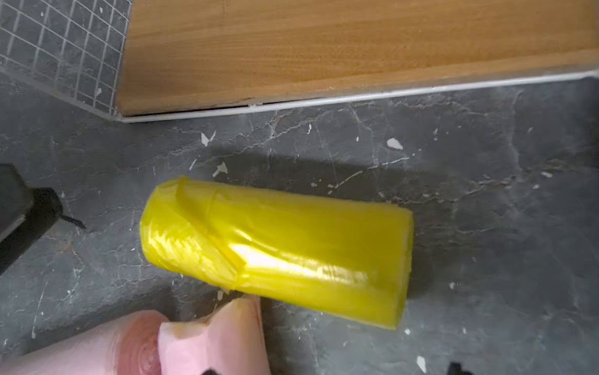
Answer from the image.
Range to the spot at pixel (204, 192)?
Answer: Roughly 179 mm.
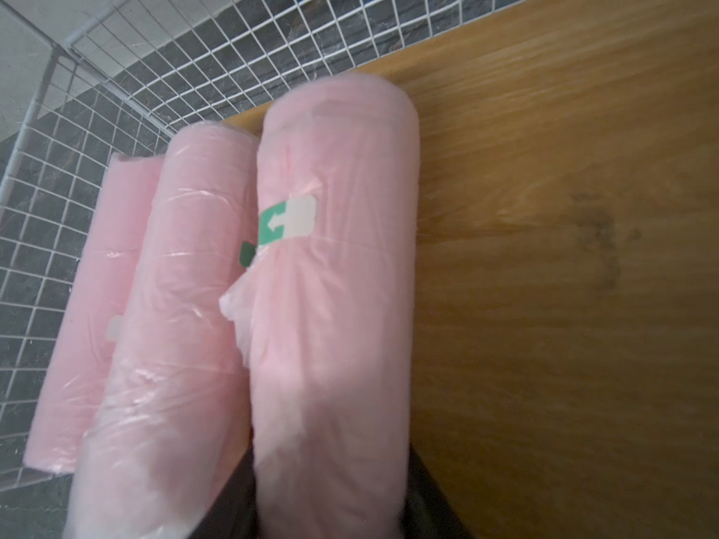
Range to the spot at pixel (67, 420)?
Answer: Roughly 105 mm.
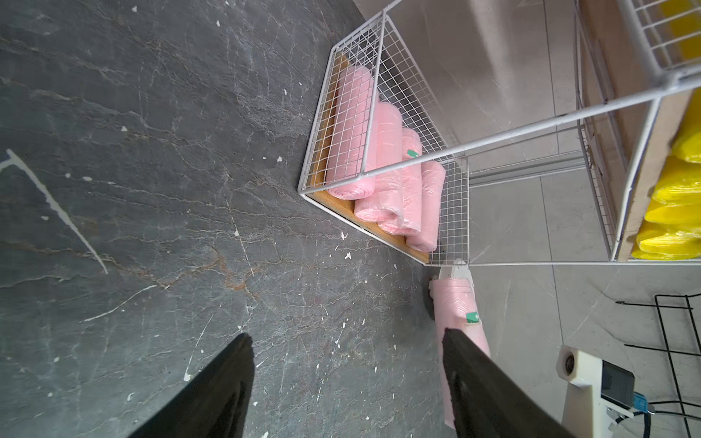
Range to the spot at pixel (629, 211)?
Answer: Roughly 193 mm.
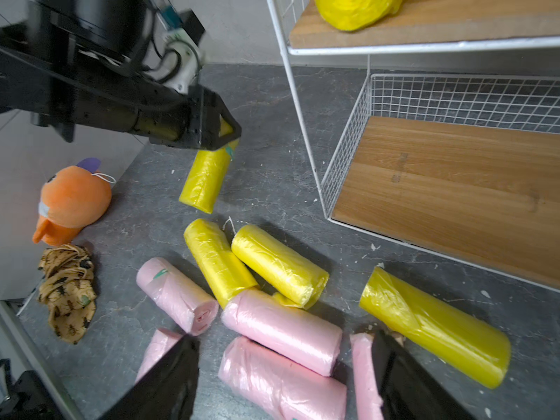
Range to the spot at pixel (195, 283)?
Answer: Roughly 353 mm.
